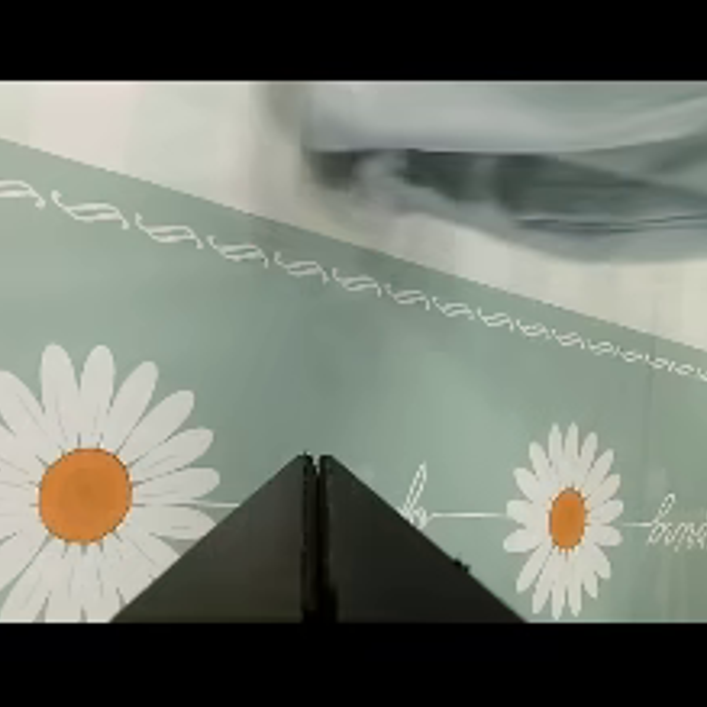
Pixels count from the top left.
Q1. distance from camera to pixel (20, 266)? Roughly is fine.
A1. Pixel (20, 266) sits about 29 cm away.

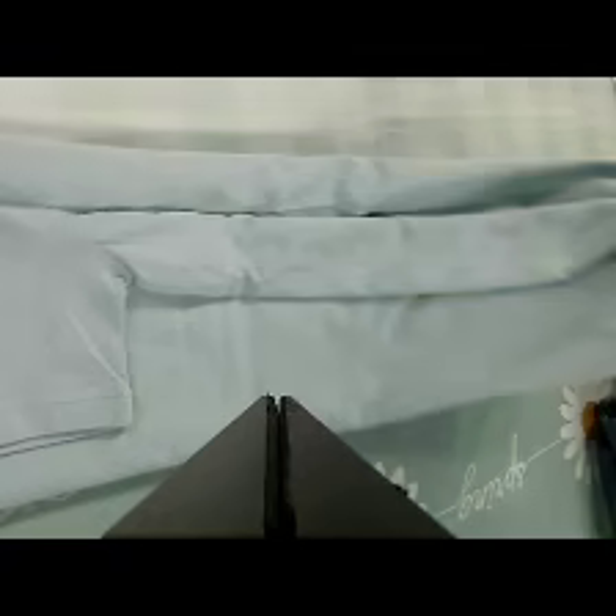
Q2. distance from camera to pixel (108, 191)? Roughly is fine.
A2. Pixel (108, 191) sits about 35 cm away.

